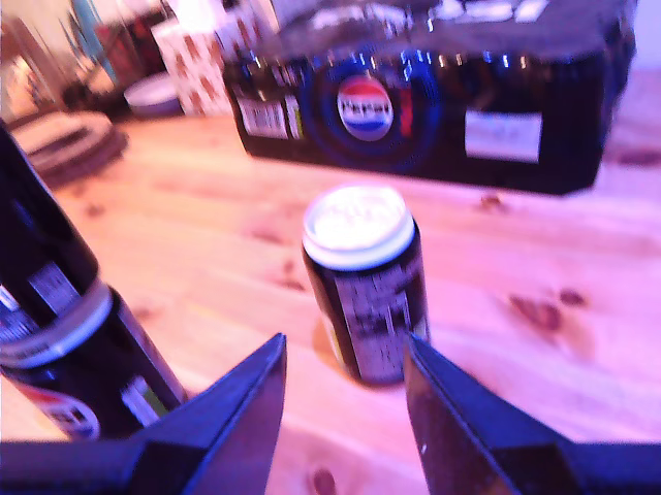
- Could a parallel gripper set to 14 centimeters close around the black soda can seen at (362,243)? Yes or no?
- yes
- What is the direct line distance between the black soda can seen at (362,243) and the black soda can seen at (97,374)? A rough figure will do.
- 15 centimeters
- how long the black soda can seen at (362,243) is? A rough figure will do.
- 12 centimeters
